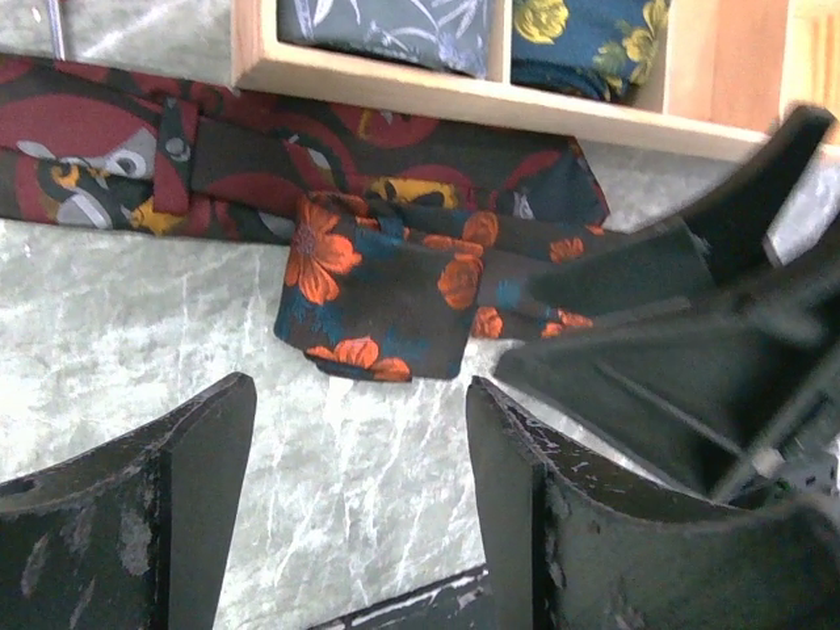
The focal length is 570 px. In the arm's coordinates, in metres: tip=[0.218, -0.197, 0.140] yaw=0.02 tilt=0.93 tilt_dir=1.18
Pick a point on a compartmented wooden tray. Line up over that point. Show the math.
Compartmented wooden tray: at (767, 53)
Spot straight below the gripper: (235, 340)
Offset right in the picture ≈ 0.323 m
Offset up in the picture ≈ 0.177 m
Picture right, in the arm's axes = (cos(yaw), sin(yaw)) = (cos(0.02), sin(0.02)) = (1.000, 0.020)
Picture up, in the arm's axes = (-sin(yaw), cos(yaw)) = (-0.020, 1.000)
Move = offset right × picture right + offset up × picture up = 0.323 × (1.000, 0.020) + 0.177 × (-0.020, 1.000) = (0.319, 0.183) m
Goal = tip + move = (0.218, -0.197) + (0.319, 0.183) = (0.537, -0.014) m
Distance to move = √(0.319² + 0.183²) = 0.368 m
Lined up to begin with (within 0.02 m)? 0.368 ≥ 0.02, so no
